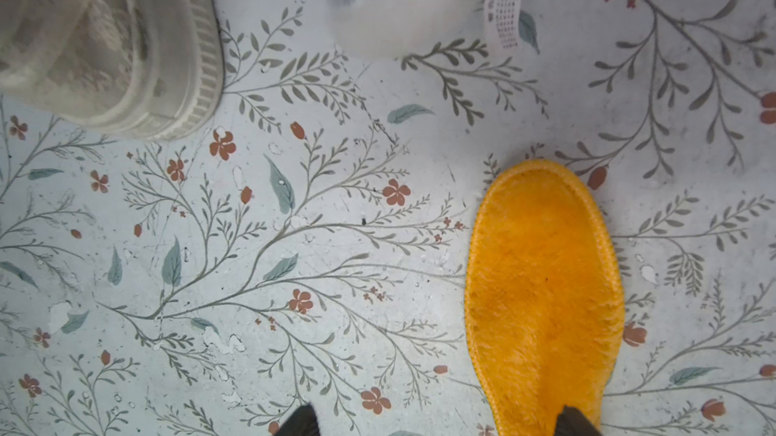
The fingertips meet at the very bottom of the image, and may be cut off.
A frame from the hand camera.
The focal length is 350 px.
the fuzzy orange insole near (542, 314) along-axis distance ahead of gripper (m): 0.080
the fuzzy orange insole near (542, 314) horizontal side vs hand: right
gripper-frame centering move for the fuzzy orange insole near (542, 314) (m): 0.052 to the right / 0.029 down
